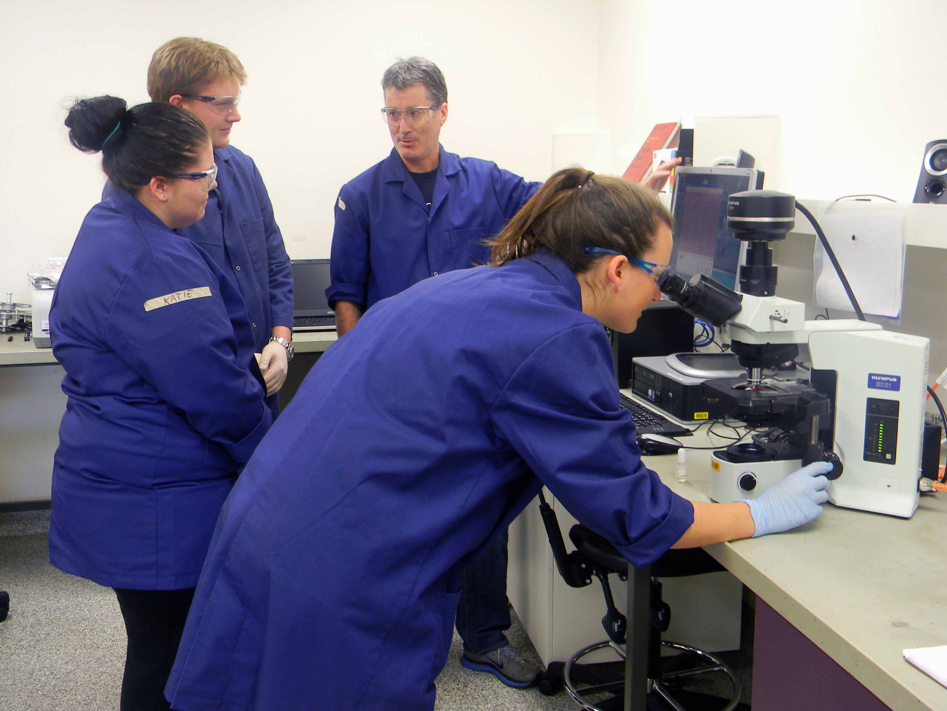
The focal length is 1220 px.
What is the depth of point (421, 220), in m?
3.070
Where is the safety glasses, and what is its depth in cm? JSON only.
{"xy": [632, 260], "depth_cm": 197.7}
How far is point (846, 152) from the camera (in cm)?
281.6
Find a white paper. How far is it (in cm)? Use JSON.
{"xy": [862, 256], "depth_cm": 254.0}
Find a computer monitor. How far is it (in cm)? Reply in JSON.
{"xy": [707, 221], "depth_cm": 297.3}
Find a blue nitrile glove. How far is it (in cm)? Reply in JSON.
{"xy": [791, 501], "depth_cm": 206.8}
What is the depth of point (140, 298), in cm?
210.9
